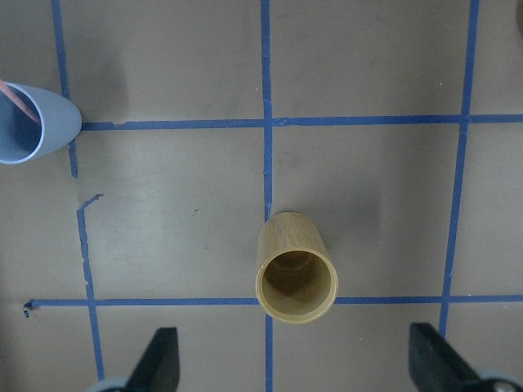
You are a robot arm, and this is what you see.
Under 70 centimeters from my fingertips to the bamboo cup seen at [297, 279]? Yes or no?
yes
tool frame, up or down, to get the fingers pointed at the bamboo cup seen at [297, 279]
down
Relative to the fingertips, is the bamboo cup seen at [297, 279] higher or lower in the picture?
higher
